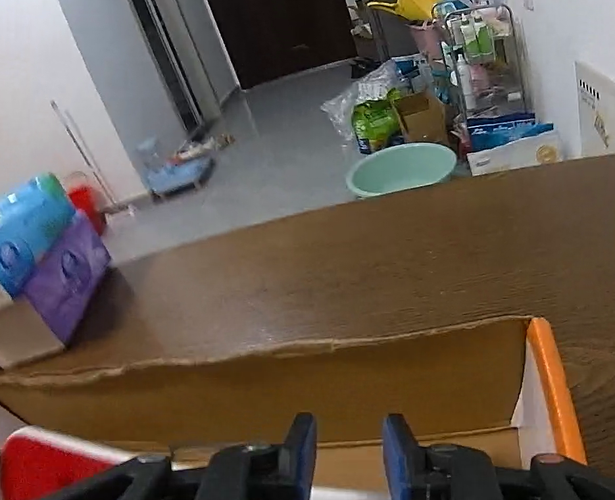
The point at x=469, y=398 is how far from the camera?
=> 18.8 centimetres
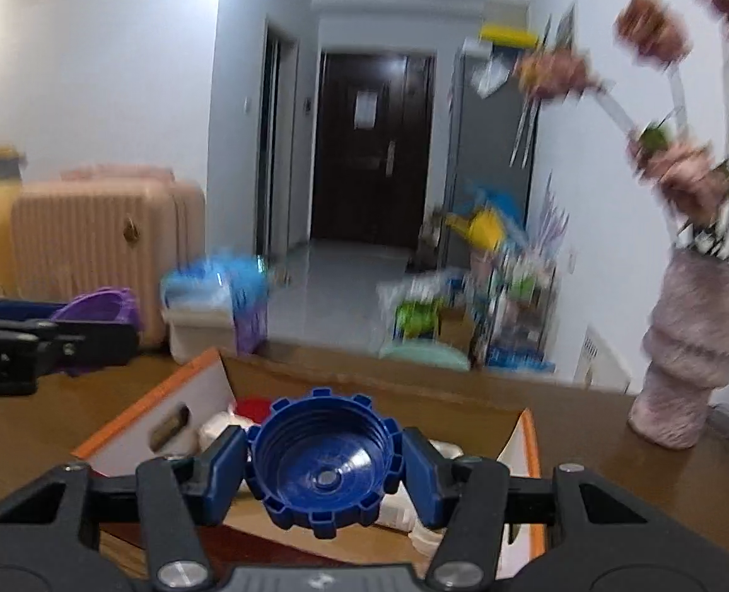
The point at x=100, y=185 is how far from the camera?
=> 55.8 centimetres
